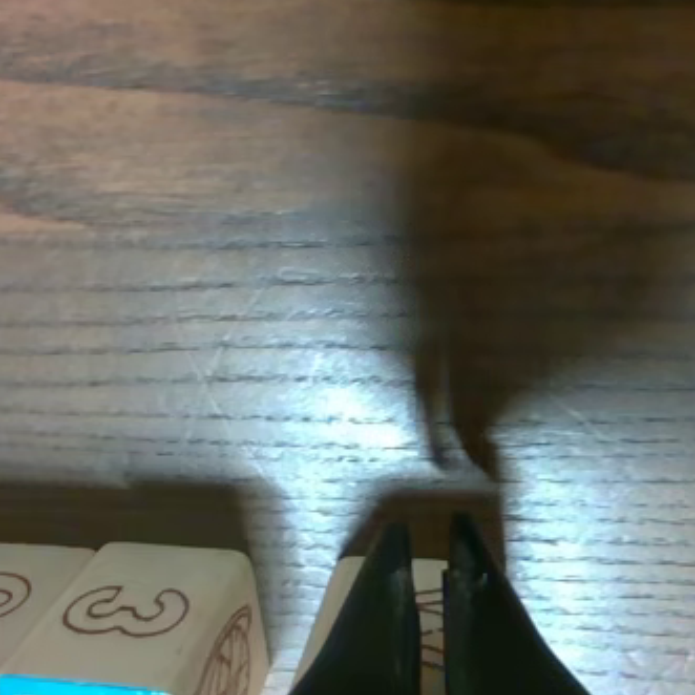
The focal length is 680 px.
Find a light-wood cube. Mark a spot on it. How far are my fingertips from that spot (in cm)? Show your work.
Where the fingertips would meet: pixel (407, 576), depth ≈ 9.5 cm
Light-wood cube: pixel (148, 641), depth ≈ 10.4 cm
Forward = object depth - fingertip depth = 10.4 - 9.5 = 0.9 cm
Right of the fingertips ≈ -4.0 cm
Down from the fingertips ≈ 1.4 cm
Total distance = √(forward² + right² + down²) = √(0.9² + (-4.0)² + 1.4²) = 4.3 cm
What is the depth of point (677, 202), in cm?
9.1
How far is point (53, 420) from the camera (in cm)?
11.9
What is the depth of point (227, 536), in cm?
12.2
